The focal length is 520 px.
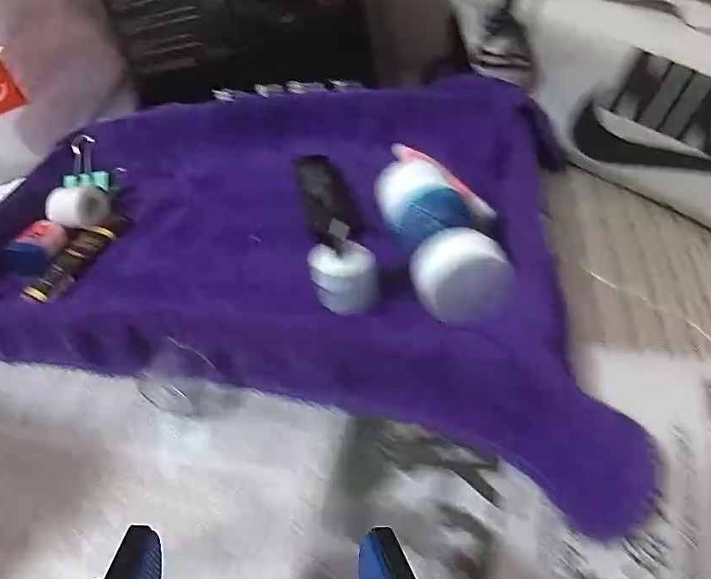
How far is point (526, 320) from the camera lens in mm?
159

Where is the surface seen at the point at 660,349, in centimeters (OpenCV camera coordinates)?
(13.0, 1.7, 19.4)

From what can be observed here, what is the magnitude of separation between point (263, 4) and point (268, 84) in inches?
2.74

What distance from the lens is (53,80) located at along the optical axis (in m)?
0.359

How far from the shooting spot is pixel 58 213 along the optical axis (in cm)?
29.2

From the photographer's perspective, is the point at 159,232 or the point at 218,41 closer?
the point at 159,232

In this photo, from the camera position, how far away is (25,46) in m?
0.321

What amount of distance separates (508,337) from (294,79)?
1.020ft

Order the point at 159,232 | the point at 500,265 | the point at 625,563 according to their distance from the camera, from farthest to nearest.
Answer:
the point at 159,232, the point at 500,265, the point at 625,563

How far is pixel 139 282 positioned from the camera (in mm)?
253

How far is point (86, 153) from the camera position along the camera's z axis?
32.0 centimetres

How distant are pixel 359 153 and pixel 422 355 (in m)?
0.193

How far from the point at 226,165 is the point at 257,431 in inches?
8.15

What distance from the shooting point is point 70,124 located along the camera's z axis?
396mm

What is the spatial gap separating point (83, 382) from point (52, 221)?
0.140m

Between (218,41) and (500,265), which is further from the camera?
(218,41)

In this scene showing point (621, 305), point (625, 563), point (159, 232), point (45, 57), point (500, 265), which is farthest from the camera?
point (45, 57)

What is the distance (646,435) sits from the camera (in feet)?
0.453

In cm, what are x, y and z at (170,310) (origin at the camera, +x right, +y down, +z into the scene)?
(-6.7, 0.6, 18.3)

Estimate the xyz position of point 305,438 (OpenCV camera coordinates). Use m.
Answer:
(-0.017, 0.052, 0.179)

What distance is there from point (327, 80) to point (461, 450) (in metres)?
0.312

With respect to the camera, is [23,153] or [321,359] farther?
[23,153]

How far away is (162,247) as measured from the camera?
0.895 ft
